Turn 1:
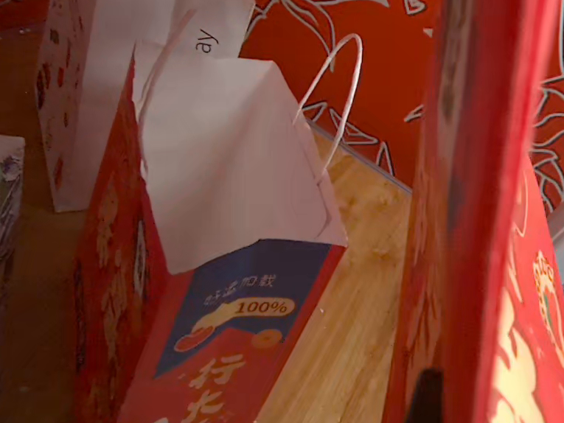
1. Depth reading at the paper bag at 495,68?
5.4 cm
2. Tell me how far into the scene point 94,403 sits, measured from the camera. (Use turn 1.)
47.5 cm
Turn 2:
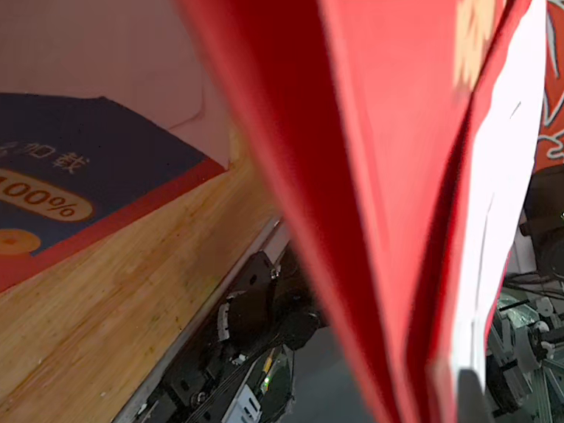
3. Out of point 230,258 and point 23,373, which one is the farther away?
point 230,258
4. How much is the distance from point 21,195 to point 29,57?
7.1 cm
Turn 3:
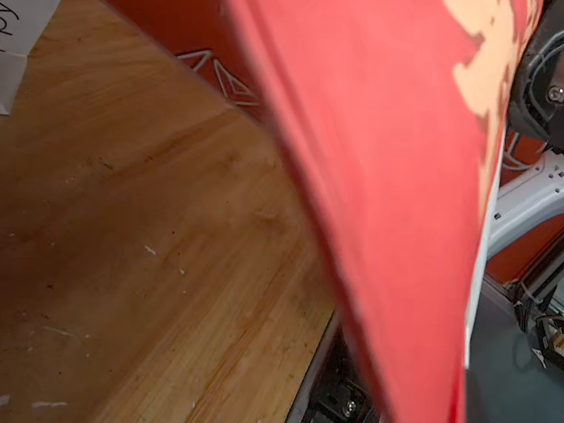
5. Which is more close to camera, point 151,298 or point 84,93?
point 151,298
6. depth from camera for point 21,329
43.9 cm
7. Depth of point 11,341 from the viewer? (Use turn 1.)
55.1 cm
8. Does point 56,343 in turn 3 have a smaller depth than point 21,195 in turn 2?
no
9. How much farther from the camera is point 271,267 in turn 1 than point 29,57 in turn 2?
17.1 cm
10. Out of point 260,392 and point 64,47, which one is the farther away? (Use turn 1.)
point 64,47
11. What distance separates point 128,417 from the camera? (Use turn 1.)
38.9 cm
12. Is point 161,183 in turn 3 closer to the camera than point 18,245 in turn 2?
no
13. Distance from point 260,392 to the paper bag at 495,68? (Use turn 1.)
42.1 cm
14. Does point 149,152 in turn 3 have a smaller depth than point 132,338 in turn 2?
no
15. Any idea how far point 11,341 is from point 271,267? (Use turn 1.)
30.3 cm
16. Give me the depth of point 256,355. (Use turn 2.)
58.6 cm
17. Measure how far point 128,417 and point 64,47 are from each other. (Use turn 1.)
41.6 cm
